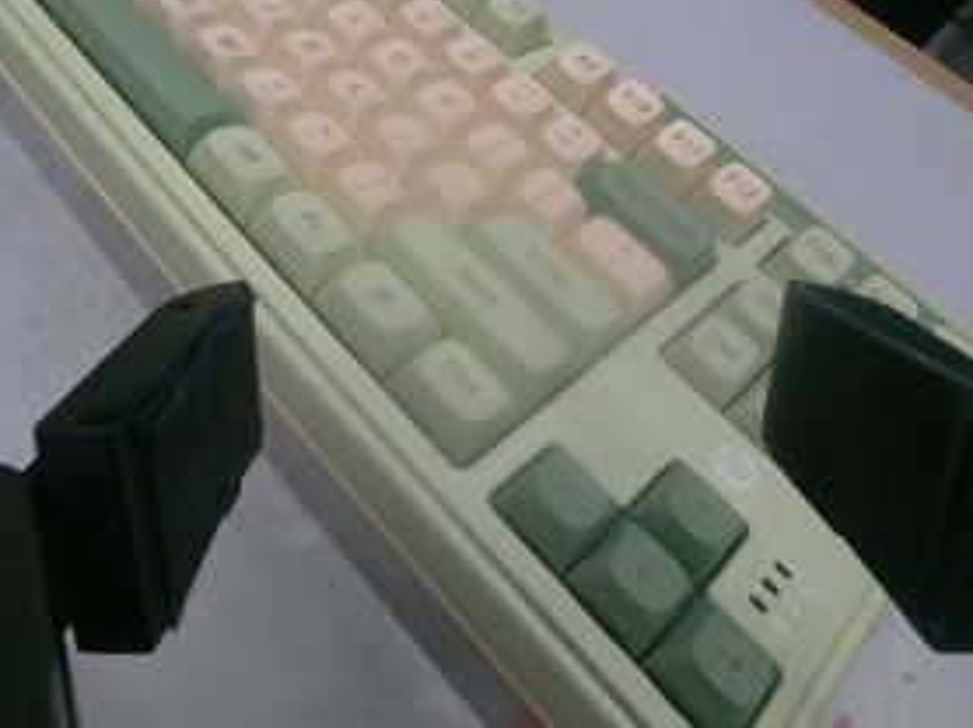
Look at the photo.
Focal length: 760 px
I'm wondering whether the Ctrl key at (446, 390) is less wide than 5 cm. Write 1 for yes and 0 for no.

1

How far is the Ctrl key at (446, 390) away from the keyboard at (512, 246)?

The distance from the Ctrl key at (446, 390) to the keyboard at (512, 246) is 4.3 cm.

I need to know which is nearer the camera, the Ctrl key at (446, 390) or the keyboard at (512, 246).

Checking the Ctrl key at (446, 390) against the keyboard at (512, 246), the one with less depth is the Ctrl key.

